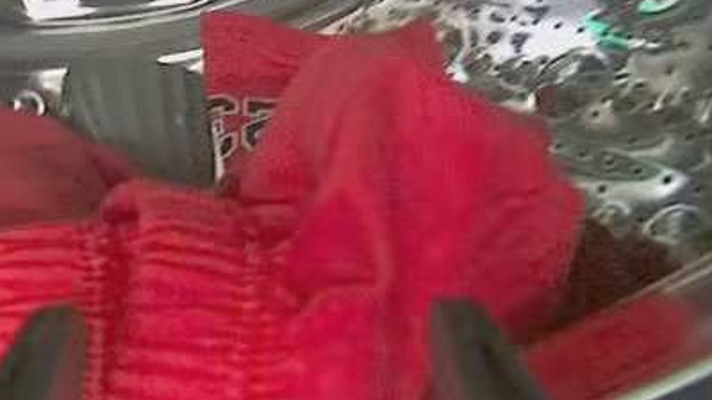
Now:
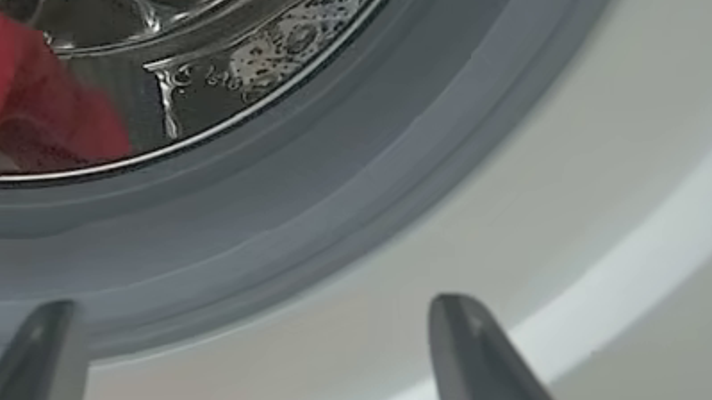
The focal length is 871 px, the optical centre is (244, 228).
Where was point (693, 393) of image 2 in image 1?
out of view
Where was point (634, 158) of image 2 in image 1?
out of view
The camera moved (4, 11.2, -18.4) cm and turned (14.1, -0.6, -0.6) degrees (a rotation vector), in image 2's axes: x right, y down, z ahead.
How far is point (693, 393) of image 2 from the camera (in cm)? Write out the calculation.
Match in image 1: out of view, so can't triangulate
Estimated depth ≈ 28.6 cm
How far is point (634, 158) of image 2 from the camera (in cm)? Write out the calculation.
Match in image 1: out of view, so can't triangulate
Estimated depth ≈ 23.1 cm
